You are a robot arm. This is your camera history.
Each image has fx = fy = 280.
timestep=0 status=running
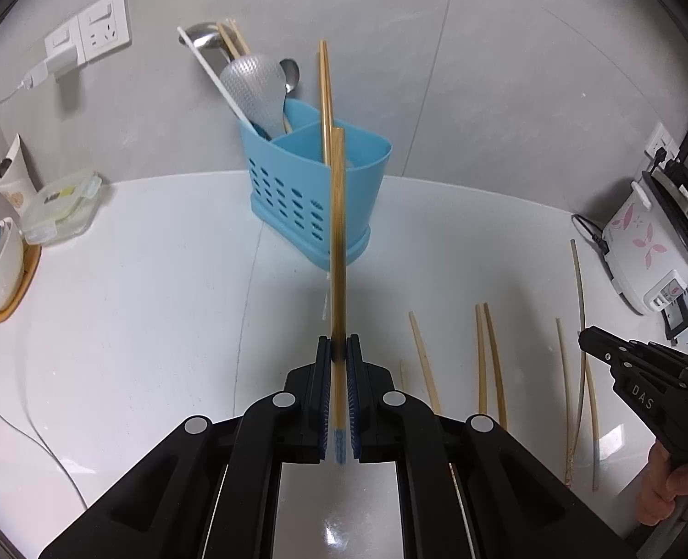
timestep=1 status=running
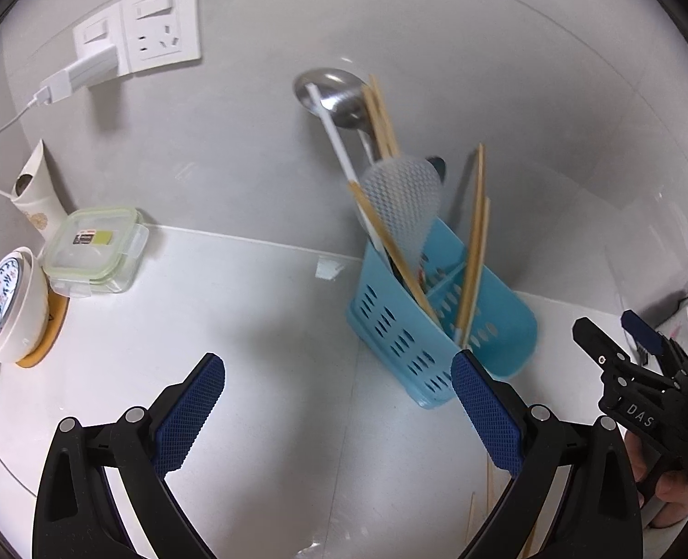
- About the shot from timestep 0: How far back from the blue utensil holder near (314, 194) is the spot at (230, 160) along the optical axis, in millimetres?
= 139
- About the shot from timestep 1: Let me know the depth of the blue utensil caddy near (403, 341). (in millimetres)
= 243
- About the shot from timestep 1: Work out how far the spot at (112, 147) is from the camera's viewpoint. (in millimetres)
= 236
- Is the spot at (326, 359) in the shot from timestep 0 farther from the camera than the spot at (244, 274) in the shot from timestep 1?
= No
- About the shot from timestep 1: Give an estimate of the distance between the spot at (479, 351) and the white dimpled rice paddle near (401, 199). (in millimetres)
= 176
